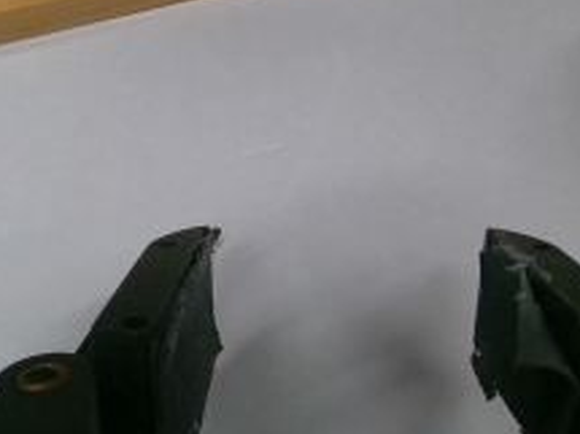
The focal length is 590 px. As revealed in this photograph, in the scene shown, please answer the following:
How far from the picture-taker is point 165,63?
0.166 meters

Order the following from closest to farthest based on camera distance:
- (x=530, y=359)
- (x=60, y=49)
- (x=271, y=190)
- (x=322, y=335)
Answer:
(x=530, y=359)
(x=322, y=335)
(x=271, y=190)
(x=60, y=49)

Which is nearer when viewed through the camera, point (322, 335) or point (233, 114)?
point (322, 335)

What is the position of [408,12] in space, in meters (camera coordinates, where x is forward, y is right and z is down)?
(0.184, 0.037, -0.063)

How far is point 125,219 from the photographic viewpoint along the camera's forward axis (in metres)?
0.136

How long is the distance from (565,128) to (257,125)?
0.084 meters

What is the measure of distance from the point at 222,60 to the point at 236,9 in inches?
0.89

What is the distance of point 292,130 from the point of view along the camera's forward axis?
0.505ft

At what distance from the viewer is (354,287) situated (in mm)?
129

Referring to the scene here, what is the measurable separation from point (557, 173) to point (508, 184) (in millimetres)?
14

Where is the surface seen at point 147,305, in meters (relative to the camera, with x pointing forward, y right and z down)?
(0.074, -0.018, 0.011)

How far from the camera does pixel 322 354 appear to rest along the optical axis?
0.393 feet

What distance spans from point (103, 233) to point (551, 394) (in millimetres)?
99

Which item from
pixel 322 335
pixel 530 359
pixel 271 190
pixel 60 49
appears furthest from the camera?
pixel 60 49

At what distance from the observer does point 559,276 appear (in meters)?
0.081

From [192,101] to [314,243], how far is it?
54mm

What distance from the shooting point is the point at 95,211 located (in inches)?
5.39

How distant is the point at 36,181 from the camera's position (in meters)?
0.141

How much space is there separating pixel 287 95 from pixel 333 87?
0.013 metres

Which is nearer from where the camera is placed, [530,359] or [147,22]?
[530,359]

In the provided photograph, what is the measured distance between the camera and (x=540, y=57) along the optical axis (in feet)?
0.574

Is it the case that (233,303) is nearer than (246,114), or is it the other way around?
(233,303)

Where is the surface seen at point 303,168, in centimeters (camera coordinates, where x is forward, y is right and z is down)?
(14.7, 0.3, -1.2)
